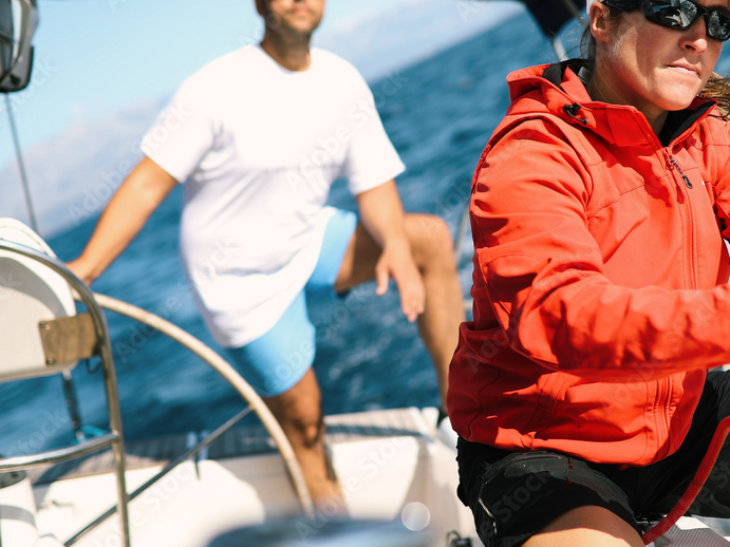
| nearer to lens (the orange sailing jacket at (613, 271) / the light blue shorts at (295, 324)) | The orange sailing jacket |
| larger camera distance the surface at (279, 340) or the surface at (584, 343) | The surface at (279, 340) |
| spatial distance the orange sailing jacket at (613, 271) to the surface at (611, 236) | 0.05 m |
